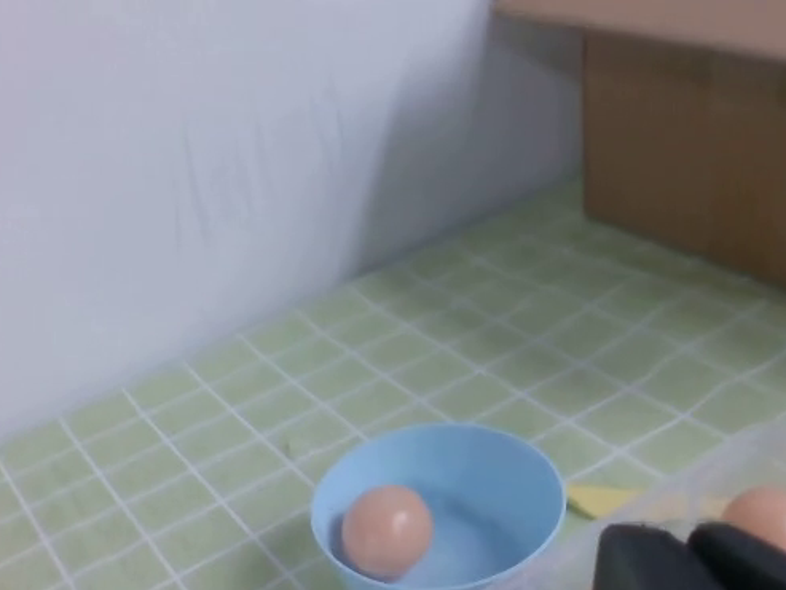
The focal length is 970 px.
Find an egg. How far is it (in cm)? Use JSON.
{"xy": [388, 527], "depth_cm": 47.6}
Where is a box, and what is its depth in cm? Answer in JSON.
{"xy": [699, 86], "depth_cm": 65.2}
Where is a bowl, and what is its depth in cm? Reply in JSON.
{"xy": [493, 493], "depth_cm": 50.5}
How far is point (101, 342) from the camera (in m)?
0.699
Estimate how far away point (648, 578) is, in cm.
10.1
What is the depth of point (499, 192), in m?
0.848
